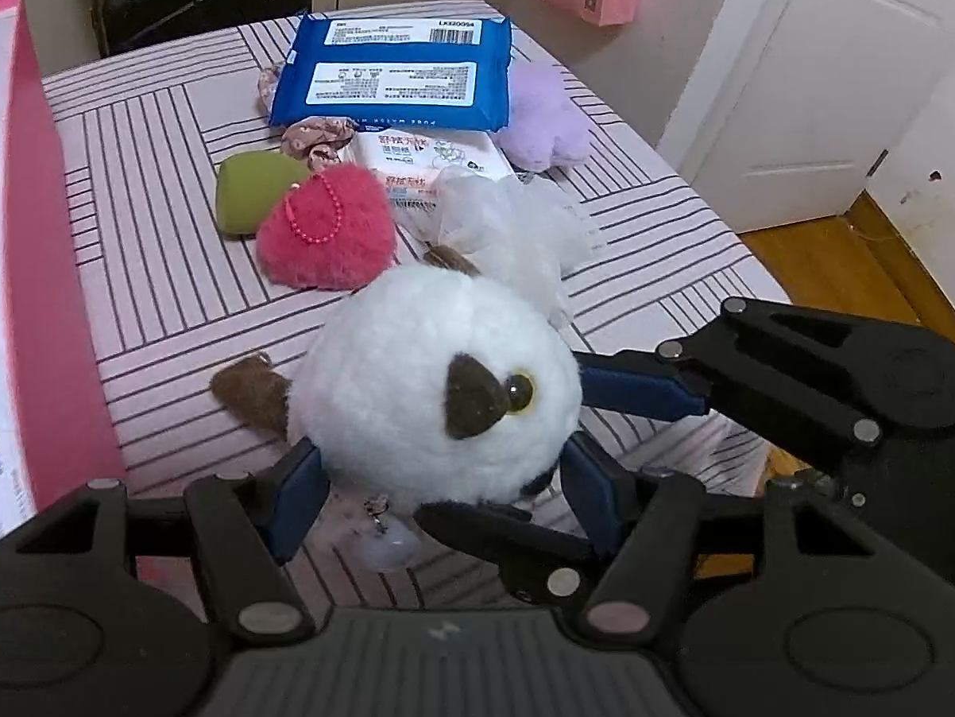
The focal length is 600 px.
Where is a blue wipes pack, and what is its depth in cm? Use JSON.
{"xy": [404, 70], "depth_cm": 30.6}
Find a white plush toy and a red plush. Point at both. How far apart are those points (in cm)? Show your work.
White plush toy: at (435, 389), depth: about 13.0 cm
Red plush: at (330, 234), depth: about 25.0 cm
Difference across the image: about 6.7 cm
Depth difference = 25.0 - 13.0 = 12.0 cm
Total distance = sqrt(difference across the image^2 + depth difference^2) = sqrt(6.7^2 + 12.0^2) = 13.7 cm
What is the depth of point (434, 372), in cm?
13.0
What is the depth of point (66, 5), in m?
0.789
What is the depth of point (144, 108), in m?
0.334
